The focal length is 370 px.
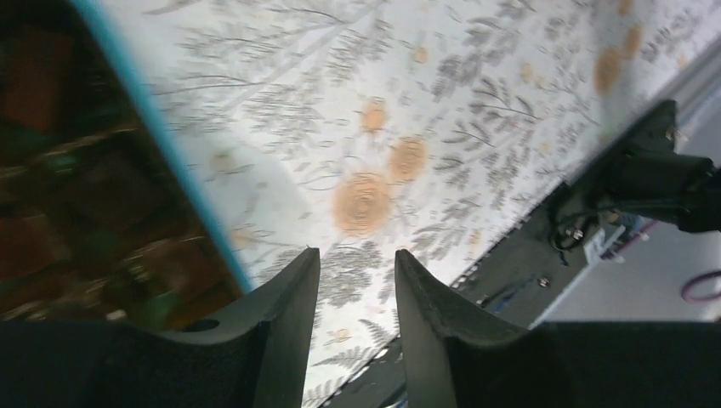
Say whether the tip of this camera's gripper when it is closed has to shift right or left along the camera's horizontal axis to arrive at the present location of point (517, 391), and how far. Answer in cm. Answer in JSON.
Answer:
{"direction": "right", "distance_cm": 2.0}

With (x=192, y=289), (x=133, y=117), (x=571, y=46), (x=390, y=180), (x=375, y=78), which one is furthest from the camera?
(x=571, y=46)

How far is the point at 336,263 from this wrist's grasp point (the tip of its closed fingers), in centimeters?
8.4

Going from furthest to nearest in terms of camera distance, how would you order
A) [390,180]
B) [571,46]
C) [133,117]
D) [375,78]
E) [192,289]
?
[571,46] → [390,180] → [375,78] → [192,289] → [133,117]

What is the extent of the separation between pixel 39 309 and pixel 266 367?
5.71 inches

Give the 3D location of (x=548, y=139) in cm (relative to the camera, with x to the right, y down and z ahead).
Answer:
(15.6, -5.7, 30.3)

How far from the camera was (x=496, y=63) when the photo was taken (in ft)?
0.826

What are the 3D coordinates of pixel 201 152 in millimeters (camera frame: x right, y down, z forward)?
(-77, -26, 174)

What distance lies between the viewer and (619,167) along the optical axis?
0.341m

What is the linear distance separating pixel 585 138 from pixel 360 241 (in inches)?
9.45

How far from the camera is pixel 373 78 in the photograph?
20.8 cm

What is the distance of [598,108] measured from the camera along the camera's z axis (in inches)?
12.88

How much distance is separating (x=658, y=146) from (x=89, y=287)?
1.625 feet

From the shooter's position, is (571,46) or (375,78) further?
(571,46)

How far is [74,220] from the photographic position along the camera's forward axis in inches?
6.08

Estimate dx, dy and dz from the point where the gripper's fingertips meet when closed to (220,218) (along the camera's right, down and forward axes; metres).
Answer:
(-0.070, -0.014, 0.037)

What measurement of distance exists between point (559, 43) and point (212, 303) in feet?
0.993

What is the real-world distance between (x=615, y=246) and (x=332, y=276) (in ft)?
1.154

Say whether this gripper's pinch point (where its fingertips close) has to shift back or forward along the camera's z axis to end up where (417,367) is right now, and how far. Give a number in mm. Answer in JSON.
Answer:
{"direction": "back", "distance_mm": 62}

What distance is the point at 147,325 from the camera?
17.7 cm

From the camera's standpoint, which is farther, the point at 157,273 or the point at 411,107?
the point at 411,107

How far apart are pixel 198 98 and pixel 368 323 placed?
0.179 metres

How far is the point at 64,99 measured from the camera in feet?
0.470

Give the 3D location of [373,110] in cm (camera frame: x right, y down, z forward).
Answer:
(0.7, -5.7, 21.4)

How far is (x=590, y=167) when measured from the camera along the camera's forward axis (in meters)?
0.345

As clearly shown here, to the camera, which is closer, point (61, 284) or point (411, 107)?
point (61, 284)

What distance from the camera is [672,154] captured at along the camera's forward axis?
326 mm
